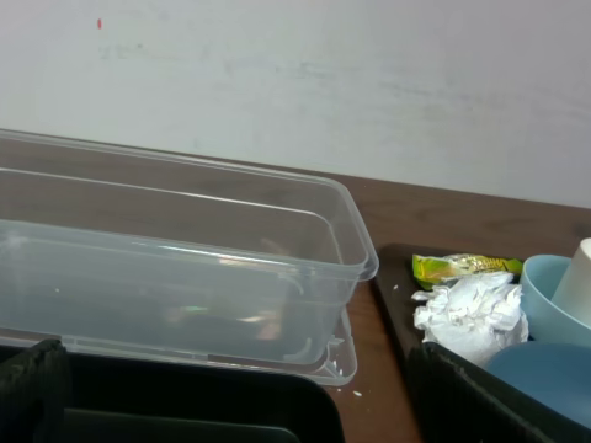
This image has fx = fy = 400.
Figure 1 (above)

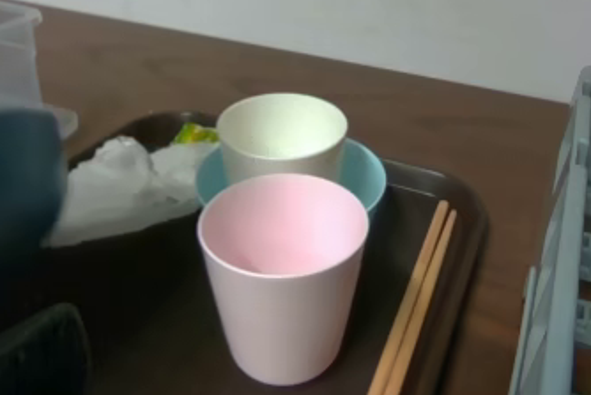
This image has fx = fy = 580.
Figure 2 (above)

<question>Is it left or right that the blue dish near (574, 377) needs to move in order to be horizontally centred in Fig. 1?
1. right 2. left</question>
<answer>2. left</answer>
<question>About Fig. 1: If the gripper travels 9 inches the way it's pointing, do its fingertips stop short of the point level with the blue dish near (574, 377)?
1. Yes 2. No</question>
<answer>2. No</answer>
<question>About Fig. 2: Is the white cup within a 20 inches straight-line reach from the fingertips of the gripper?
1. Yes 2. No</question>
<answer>1. Yes</answer>
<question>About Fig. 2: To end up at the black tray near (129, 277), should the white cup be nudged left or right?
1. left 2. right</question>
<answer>1. left</answer>
